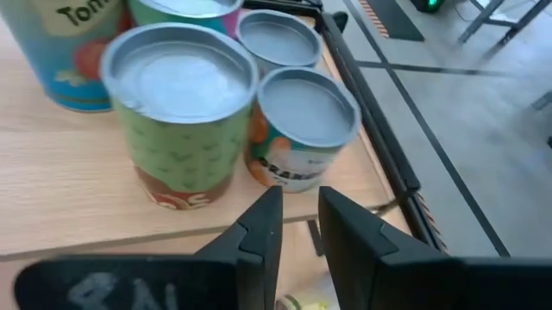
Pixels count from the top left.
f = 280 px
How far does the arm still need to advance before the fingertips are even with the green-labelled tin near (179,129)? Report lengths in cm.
Estimated 0.8 cm.
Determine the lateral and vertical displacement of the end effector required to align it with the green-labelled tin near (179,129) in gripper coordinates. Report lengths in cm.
It's 4.7 cm to the left and 2.7 cm up in the gripper's frame.
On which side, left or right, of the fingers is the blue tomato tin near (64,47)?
Left, no doubt.
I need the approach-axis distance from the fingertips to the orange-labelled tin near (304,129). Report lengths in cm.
Looks like 5.5 cm.
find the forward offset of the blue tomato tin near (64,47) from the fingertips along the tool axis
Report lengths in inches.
The blue tomato tin near (64,47): 2.6 in.
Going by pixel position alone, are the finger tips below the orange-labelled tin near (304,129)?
Yes.
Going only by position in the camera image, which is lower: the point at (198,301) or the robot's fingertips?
The point at (198,301) is lower in the camera image.
